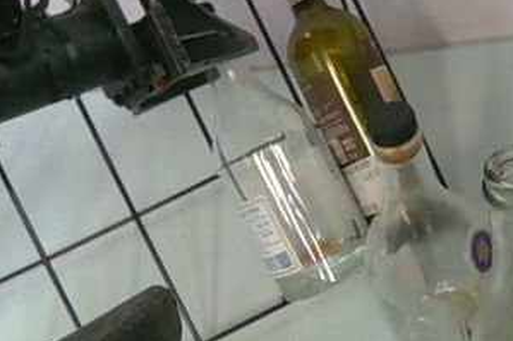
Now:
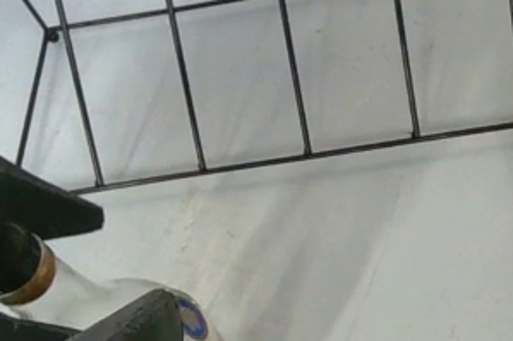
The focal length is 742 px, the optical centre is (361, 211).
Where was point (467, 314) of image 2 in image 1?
out of view
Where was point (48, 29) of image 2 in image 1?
out of view
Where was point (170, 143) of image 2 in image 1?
out of view
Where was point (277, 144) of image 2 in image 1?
out of view
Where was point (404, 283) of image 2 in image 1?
out of view
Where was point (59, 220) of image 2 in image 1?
out of view
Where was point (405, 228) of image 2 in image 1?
out of view
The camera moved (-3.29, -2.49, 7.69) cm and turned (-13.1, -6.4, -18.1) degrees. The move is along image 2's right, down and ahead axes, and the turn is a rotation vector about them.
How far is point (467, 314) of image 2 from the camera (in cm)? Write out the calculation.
Same point in image 1: out of view, so can't triangulate
Depth by eye ≈ 51.4 cm
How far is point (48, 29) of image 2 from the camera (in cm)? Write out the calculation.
Same point in image 1: out of view, so can't triangulate
Depth by eye ≈ 71.1 cm
